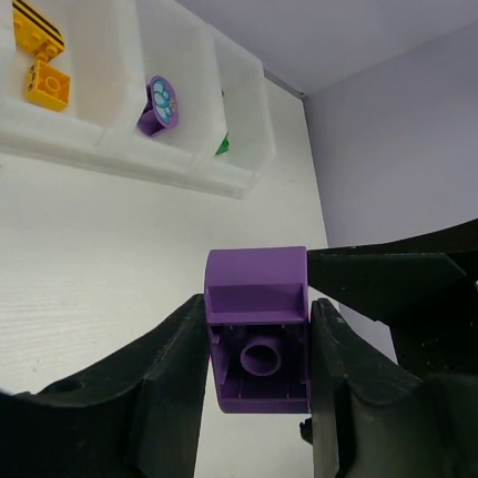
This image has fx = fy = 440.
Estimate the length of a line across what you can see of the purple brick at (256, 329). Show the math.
True size ≈ 5.5 cm
Edge pixels: (256, 249), (258, 412)
Apparent size = sqrt((258 - 256)^2 + (412 - 249)^2) = 163 px
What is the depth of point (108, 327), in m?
0.412
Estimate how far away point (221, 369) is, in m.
0.145
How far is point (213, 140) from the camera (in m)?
0.499
